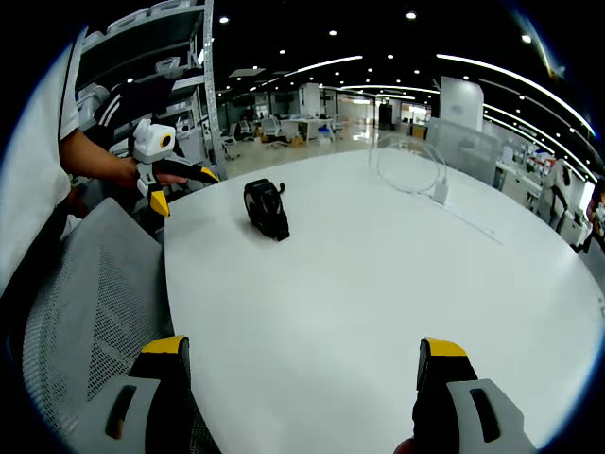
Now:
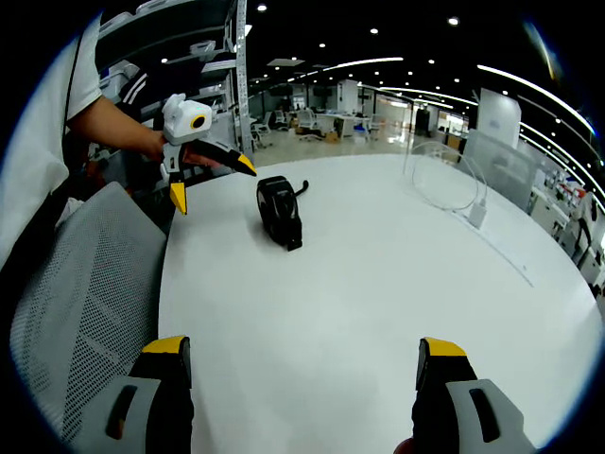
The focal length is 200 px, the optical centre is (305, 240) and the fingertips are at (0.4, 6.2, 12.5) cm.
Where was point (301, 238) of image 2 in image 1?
[288, 229]
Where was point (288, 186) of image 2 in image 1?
[272, 186]
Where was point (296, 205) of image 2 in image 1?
[280, 202]
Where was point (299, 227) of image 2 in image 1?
[285, 220]
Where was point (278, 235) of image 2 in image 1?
[268, 228]
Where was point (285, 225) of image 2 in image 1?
[273, 219]
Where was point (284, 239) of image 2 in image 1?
[273, 232]
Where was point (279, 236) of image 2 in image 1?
[269, 230]
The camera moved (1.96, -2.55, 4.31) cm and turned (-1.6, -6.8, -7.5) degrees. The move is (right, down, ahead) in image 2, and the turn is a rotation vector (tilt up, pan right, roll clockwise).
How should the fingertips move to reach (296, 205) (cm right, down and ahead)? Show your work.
In image 1: (280, 202)
Lens distortion: small
Corrected for the turn = (280, 202) rotated by (1.6, 6.8, 7.5) degrees = (309, 195)
Parallax in x = 309 − 296 = 13 px
Pixels from centre = 309 − 305 = 4 px
Depth = (focal length × move right − pixels from centre × move ahead) ÷ parallax = (200 × 1.96 − 4 × 4.31) ÷ 13 = (392 − 17.24) ÷ 13 = 374.76 ÷ 13 = 28.8 cm
Right of the camera = (x − centre x) × depth ÷ focal length = (296 − 305) × 28.8 ÷ 200 = -1.3 cm
Down from the camera = (y − centre y) × depth ÷ focal length = (205 − 240) × 28.8 ÷ 200 = -5.0 cm
From the fingertips = (right, down, depth) − fingertips = (-1.3, -5.0, 28.8) − (0.4, 6.2, 12.5) = (-1.7, -11.2, 16.3) cm
Would closing now pinch that exact spot? no
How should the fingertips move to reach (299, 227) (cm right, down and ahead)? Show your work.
In image 1: (285, 220)
Lens distortion: small
Corrected for the turn = (285, 220) rotated by (1.6, 6.8, 7.5) degrees = (312, 214)
Parallax in x = 312 − 299 = 13 px
Pixels from centre = 312 − 305 = 7 px
Depth = (focal length × move right − pixels from centre × move ahead) ÷ parallax = (200 × 1.96 − 7 × 4.31) ÷ 13 = (392 − 30.17) ÷ 13 = 361.83 ÷ 13 = 27.8 cm
Right of the camera = (x − centre x) × depth ÷ focal length = (299 − 305) × 27.8 ÷ 200 = -0.8 cm
Down from the camera = (y − centre y) × depth ÷ focal length = (227 − 240) × 27.8 ÷ 200 = -1.8 cm
From the fingertips = (right, down, depth) − fingertips = (-0.8, -1.8, 27.8) − (0.4, 6.2, 12.5) = (-1.2, -8.0, 15.3) cm
Would closing now pinch that exact spot? no
